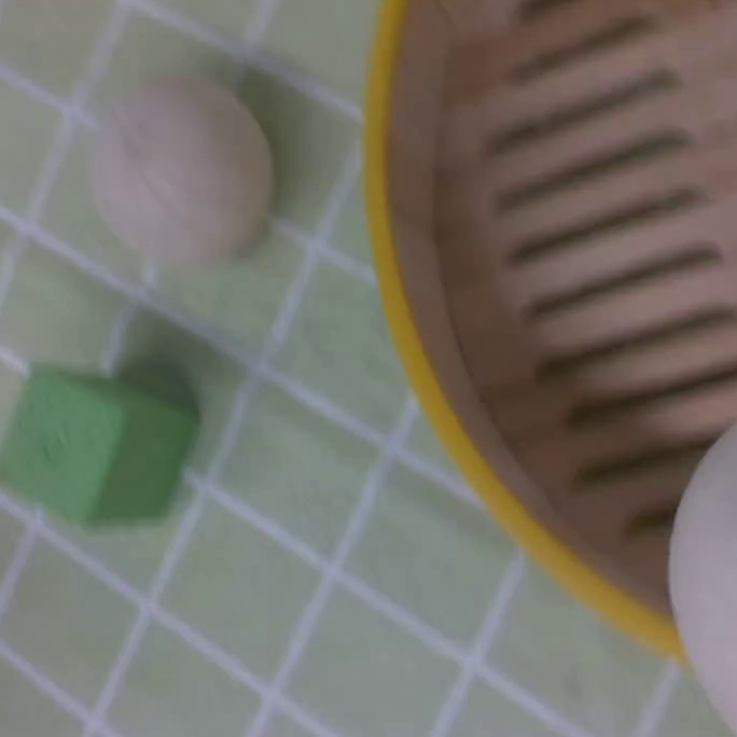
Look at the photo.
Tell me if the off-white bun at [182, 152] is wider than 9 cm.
No
